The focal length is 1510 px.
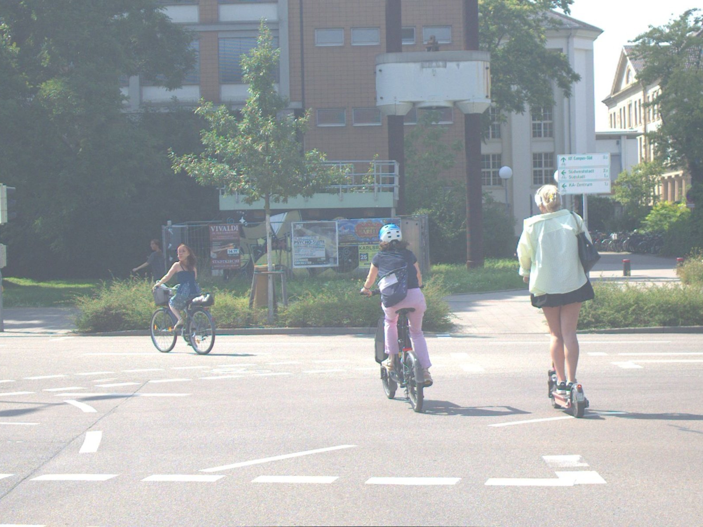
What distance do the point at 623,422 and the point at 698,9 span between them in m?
50.8

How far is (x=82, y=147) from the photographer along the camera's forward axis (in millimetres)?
50285

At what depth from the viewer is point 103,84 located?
41.7 metres

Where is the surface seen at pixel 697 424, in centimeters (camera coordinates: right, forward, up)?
(269, 1168, -124)

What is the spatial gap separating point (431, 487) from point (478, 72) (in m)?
38.5

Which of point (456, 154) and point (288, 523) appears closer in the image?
point (288, 523)

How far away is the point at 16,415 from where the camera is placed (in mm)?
13443

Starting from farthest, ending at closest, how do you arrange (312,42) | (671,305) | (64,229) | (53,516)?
(312,42) → (64,229) → (671,305) → (53,516)

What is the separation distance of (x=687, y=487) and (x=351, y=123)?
6005 centimetres

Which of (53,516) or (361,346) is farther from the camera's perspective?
(361,346)

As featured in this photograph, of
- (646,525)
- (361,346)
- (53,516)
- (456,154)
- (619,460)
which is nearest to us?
(646,525)

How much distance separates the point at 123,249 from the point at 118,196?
7.02ft

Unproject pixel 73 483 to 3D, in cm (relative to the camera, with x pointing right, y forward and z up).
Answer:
(-168, 910, -132)

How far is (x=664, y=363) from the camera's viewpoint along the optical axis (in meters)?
18.9

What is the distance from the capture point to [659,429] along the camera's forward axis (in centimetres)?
1114

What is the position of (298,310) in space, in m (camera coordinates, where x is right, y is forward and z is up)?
(-1.07, 30.28, -0.94)

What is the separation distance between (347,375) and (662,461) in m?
8.45

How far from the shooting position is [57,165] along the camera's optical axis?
42.1 meters

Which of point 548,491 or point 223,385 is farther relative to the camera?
point 223,385

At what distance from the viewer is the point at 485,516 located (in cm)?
780

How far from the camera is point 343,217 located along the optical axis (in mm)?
39844

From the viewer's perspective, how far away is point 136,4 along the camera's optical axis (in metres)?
43.4

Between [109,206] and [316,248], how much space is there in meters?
10.6
